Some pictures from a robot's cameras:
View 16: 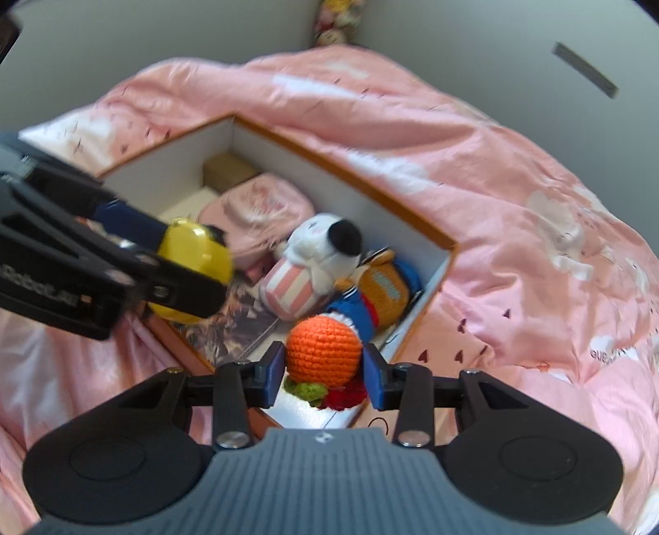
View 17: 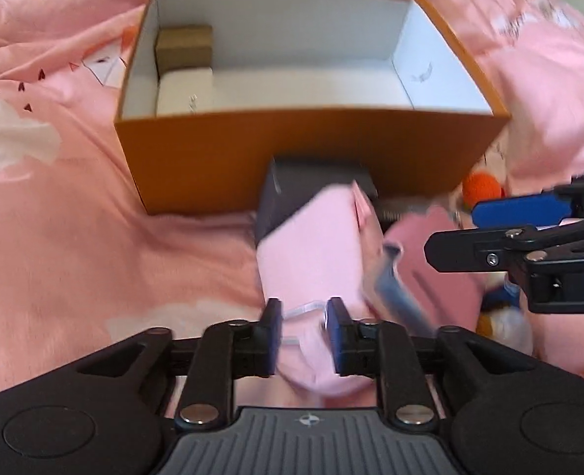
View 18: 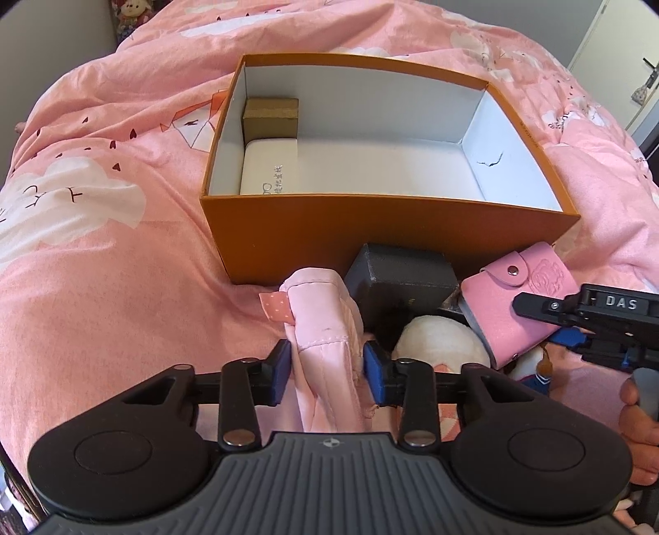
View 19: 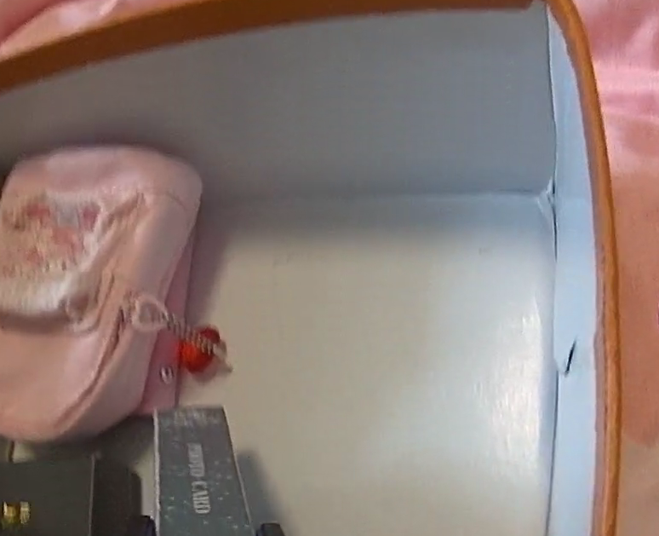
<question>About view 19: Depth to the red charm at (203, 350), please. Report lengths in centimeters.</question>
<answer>24.4</answer>
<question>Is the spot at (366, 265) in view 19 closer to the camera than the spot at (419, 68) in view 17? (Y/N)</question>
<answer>Y</answer>
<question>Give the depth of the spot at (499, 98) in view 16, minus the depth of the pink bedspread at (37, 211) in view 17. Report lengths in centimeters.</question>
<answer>117.5</answer>
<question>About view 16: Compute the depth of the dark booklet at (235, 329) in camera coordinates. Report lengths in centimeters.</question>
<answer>26.7</answer>
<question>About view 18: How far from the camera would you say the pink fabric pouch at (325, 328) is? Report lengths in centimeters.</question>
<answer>15.1</answer>
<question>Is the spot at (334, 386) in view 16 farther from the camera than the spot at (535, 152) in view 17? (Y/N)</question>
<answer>N</answer>
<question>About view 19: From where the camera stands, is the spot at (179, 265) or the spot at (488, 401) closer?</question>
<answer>spot at (488, 401)</answer>
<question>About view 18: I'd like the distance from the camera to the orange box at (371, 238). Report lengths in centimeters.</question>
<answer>21.0</answer>
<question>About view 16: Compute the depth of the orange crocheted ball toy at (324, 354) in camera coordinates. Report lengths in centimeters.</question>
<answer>12.5</answer>
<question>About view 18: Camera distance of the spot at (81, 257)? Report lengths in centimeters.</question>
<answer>15.4</answer>
